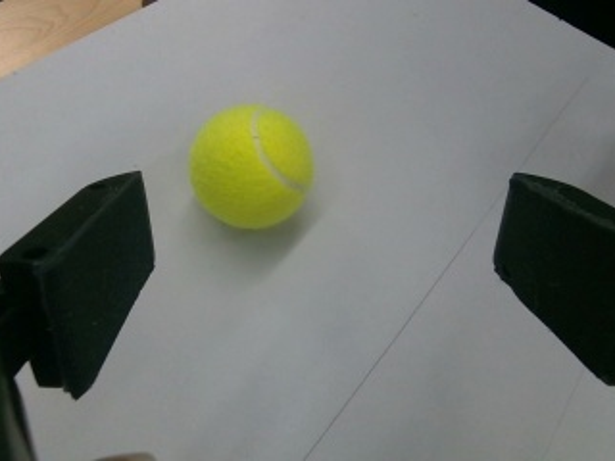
Q: is pixel (444, 423) closer than 14 centimeters to the camera
Return JSON.
A: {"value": false}
Q: Let me check the distance from pixel (446, 387) to pixel (567, 50). Give it in centimetres. Return JSON.
A: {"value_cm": 34.0}
Q: Depth reading at pixel (170, 68) (centimetres)? Return JSON.
A: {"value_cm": 29.7}
